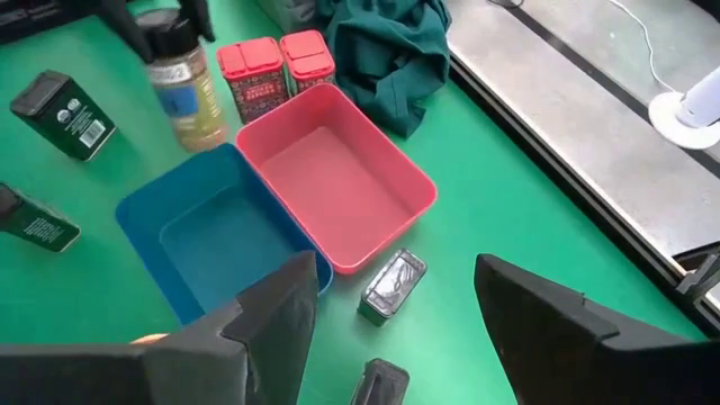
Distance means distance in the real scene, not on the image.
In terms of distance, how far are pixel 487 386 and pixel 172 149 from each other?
17.04 inches

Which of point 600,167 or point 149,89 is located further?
point 600,167

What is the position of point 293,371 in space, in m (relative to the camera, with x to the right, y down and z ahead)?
(-0.016, 0.038, 0.082)

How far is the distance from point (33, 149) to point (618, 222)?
2.242 ft

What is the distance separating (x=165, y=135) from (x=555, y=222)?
477mm

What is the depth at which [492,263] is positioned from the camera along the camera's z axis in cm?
9.5

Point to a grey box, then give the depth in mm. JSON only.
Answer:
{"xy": [393, 281], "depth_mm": 302}

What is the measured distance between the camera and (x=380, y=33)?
0.431m

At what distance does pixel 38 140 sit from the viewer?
428 mm

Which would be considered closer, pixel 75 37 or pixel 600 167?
pixel 75 37

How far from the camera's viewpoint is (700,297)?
371 millimetres

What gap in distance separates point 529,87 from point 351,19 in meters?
1.522

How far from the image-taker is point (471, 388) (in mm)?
346

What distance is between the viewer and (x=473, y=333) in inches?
14.46

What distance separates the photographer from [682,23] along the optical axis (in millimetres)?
1951

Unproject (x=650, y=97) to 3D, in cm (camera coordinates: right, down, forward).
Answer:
(134.7, -50.4, 169.0)

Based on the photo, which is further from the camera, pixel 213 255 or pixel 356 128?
pixel 356 128

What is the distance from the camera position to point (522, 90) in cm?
167.4
